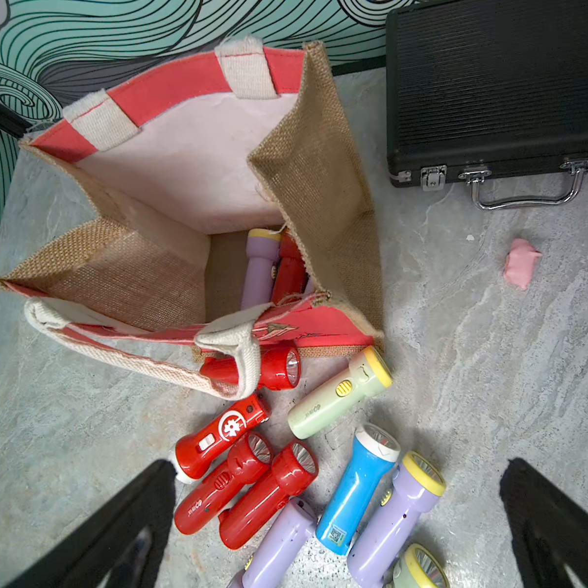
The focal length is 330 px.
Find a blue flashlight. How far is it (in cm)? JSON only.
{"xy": [377, 450], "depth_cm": 32.4}
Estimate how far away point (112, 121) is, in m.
0.264
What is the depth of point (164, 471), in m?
0.094
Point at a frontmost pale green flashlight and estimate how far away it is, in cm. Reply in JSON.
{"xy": [419, 558], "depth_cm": 32.4}
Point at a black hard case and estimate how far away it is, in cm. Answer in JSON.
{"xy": [526, 84], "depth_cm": 35.8}
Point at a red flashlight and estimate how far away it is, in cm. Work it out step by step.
Position in the image: (291, 474)
Edges: (254, 484), (279, 509)
Apparent size = √((279 - 254)² + (509 - 484)²) = 35 px
Physical size ≈ 3.6 cm
Distance from the camera = focal length · physical size / apparent size = 330 · 3.6 / 35 = 33.9 cm
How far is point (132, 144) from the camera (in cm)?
28.6
